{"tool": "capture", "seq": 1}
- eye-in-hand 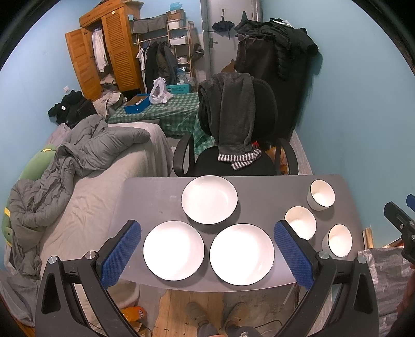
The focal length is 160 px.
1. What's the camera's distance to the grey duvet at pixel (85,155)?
91.8 cm
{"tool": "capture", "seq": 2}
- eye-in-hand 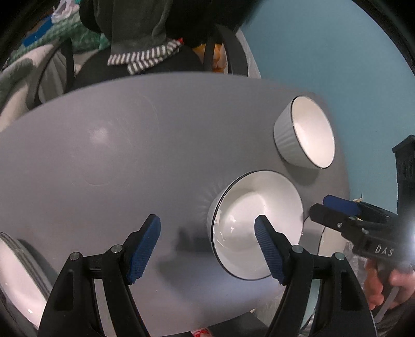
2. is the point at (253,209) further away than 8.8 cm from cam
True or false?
true
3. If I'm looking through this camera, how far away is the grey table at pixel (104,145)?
15.7 cm
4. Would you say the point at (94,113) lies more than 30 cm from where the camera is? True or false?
false
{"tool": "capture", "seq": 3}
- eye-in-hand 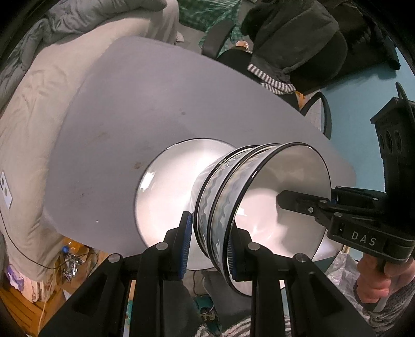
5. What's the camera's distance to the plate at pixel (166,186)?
19.7 cm
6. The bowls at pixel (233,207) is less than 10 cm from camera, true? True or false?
true
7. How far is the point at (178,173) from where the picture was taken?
20.4 cm
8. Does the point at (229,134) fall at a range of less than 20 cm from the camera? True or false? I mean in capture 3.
false
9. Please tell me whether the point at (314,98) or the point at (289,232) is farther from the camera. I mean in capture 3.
the point at (314,98)
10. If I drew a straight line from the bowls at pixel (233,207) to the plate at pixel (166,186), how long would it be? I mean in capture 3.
13.4 cm
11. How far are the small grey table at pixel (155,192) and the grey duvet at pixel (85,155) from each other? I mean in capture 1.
81.8 cm
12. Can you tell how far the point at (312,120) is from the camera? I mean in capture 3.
92.0 cm
